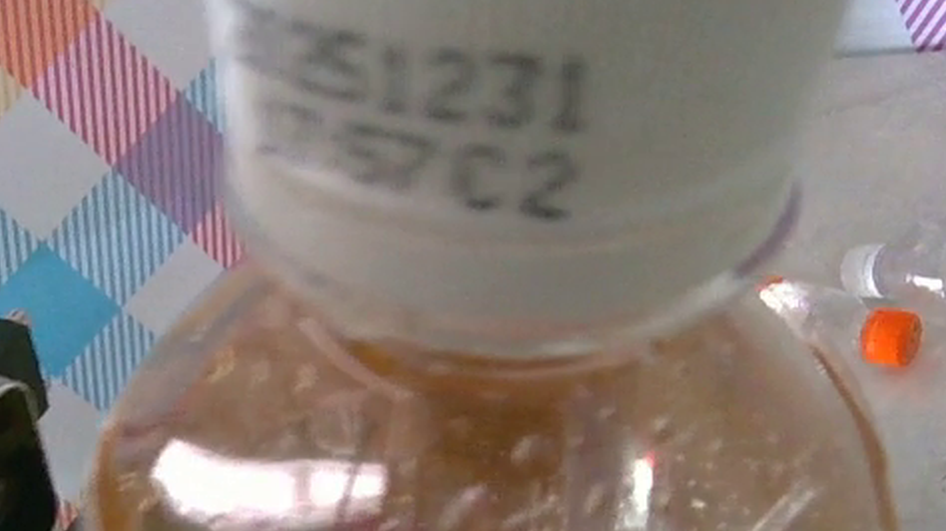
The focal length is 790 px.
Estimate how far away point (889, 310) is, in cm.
42.0
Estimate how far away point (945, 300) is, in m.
0.398
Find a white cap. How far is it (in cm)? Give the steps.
Pixel: (857, 264)
Edge pixels: (860, 296), (862, 246)
Span in pixels = √((862 − 860)² + (296 − 246)²) = 50 px
True span ≈ 2.9 cm
Distance from the camera = focal length × true span / span in pixels = 790 × 2.9 / 50 = 45.8 cm
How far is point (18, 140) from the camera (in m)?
0.631
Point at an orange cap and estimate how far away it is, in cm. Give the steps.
Pixel: (893, 330)
Edge pixels: (891, 310), (891, 366)
Span in pixels = 366 − 310 = 56 px
True span ≈ 3.0 cm
Distance from the camera = focal length × true span / span in pixels = 790 × 3.0 / 56 = 42.3 cm
